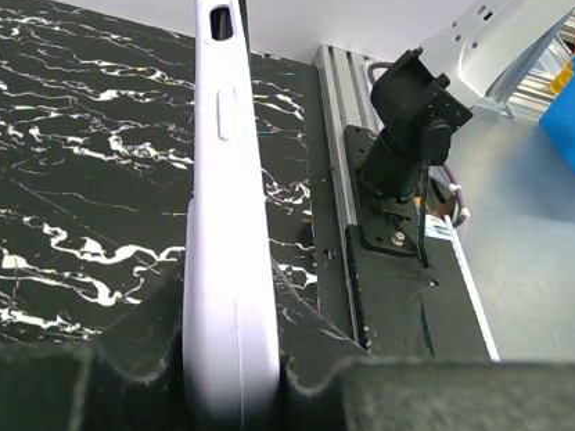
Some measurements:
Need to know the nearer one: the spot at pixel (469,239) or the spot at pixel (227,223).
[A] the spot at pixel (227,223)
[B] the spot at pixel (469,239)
[A]
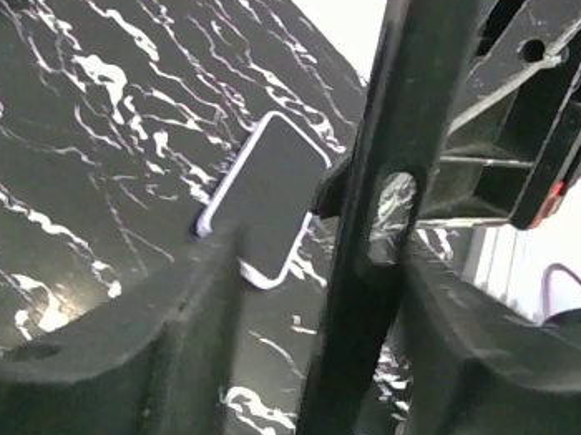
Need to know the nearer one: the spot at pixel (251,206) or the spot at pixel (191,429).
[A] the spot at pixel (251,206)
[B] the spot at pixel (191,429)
[B]
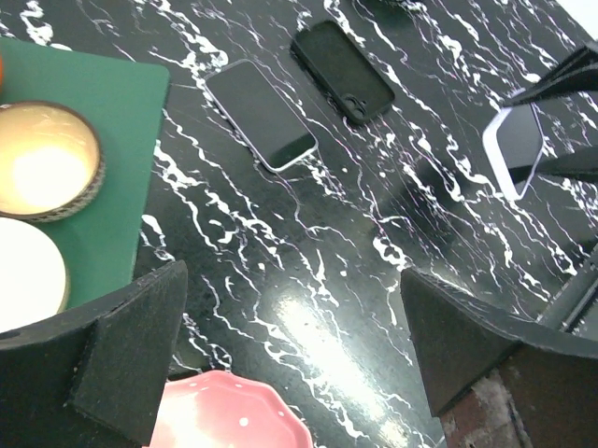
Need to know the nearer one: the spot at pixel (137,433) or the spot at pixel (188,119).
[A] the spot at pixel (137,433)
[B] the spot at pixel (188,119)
[A]
